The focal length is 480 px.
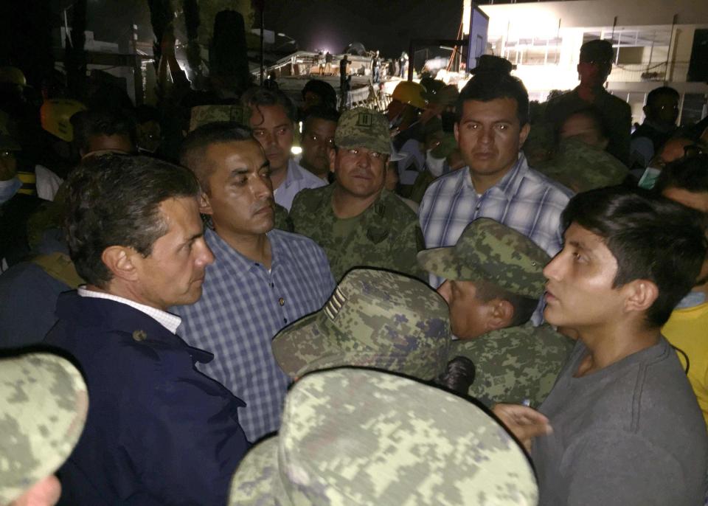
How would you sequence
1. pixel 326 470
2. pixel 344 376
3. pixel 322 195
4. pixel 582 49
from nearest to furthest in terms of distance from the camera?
1. pixel 326 470
2. pixel 344 376
3. pixel 322 195
4. pixel 582 49

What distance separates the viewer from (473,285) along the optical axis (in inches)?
75.6

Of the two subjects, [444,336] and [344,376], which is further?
[444,336]

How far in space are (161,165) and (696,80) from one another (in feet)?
71.6

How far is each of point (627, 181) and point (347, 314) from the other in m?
2.96

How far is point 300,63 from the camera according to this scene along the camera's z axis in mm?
29703

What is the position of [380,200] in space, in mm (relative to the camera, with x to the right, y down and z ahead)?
(176, -350, 3213)

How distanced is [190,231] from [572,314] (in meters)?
1.34

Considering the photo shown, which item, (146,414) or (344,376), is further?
(146,414)

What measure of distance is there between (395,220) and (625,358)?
1.83 metres

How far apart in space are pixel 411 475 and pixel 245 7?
3635 cm

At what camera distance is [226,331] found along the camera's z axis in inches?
82.3

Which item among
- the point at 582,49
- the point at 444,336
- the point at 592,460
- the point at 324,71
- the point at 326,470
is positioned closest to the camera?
the point at 326,470

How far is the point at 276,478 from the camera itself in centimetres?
101

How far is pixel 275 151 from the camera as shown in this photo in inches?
151

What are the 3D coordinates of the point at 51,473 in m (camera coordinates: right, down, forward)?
(-0.51, 0.37, 0.80)

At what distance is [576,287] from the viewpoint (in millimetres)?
1592

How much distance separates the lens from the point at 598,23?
747 inches

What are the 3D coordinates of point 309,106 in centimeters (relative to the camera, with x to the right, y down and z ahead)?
(-65, -212, 691)

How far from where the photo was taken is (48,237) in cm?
246

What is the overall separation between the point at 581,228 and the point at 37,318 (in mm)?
2234

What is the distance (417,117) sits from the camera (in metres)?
6.89

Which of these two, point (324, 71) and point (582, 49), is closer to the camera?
point (582, 49)
